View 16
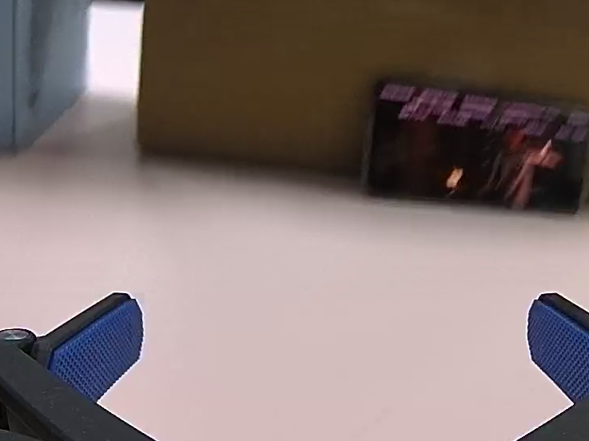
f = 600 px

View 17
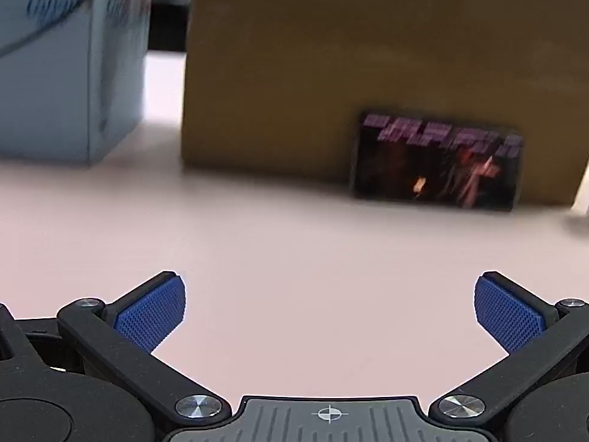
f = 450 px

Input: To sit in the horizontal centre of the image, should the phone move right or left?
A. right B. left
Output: B
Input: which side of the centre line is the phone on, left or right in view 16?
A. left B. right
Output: B
